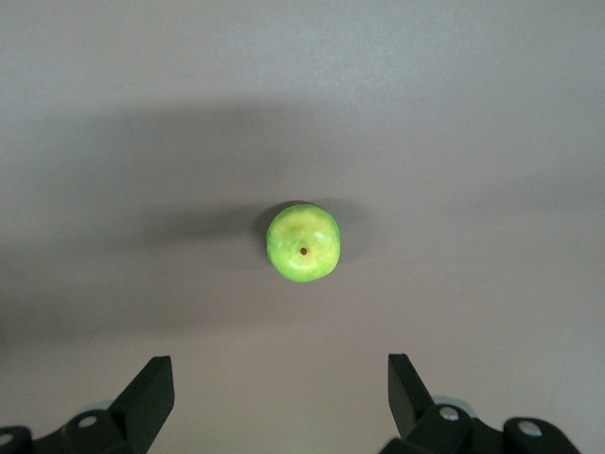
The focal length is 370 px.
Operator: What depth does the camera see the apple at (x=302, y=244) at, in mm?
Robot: around 368 mm
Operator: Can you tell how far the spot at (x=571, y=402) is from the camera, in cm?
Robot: around 55.1 cm
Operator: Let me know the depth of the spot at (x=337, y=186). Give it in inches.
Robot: around 16.3 in
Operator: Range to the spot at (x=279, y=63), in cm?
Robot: around 36.5 cm
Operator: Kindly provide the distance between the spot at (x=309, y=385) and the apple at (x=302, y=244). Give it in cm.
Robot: around 25.5 cm
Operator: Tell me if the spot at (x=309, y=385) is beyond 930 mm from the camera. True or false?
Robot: false
